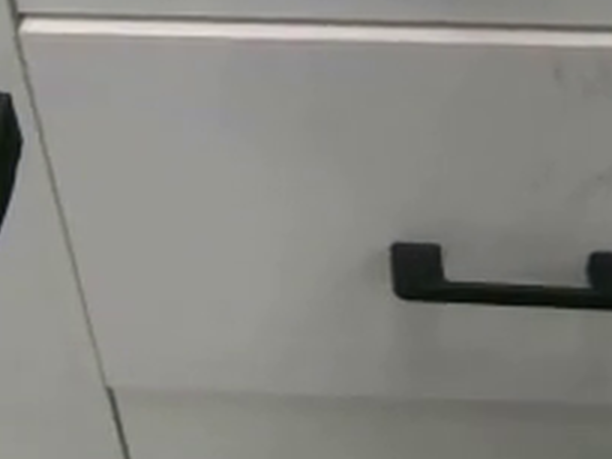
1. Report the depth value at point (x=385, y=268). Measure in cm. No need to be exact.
39 cm
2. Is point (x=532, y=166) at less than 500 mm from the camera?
yes
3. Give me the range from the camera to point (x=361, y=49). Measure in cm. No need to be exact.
32 cm
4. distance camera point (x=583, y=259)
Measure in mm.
385 mm
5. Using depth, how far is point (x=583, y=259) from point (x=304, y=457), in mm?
182 mm
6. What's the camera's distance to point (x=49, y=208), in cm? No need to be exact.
37 cm
